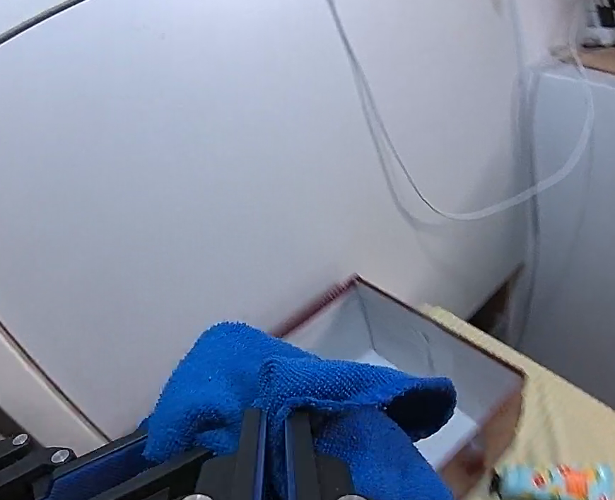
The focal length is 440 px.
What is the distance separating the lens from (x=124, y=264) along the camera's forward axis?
0.914ft

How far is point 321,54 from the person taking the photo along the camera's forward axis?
0.32m

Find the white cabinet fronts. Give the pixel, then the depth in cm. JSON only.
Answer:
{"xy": [145, 114], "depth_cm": 25.6}

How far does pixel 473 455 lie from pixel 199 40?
327 mm

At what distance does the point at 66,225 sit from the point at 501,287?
0.66m

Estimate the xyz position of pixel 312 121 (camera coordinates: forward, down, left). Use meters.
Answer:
(0.335, -0.101, -0.005)

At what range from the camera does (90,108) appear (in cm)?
23.4

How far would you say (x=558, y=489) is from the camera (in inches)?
10.18

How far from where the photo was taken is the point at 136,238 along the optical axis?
27.8 centimetres

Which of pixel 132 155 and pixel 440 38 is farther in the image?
pixel 440 38

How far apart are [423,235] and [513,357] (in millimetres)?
161

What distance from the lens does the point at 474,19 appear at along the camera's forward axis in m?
0.41

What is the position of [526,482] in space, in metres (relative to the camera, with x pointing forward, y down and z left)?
(0.268, 0.170, -0.172)

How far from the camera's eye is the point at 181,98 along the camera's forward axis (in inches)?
10.51

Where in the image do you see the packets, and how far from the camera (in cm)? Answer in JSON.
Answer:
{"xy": [570, 496], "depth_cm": 25.2}

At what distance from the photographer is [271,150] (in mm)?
322

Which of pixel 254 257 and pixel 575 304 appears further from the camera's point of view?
pixel 575 304

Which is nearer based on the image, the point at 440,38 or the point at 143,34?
the point at 143,34

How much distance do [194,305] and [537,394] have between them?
314 millimetres
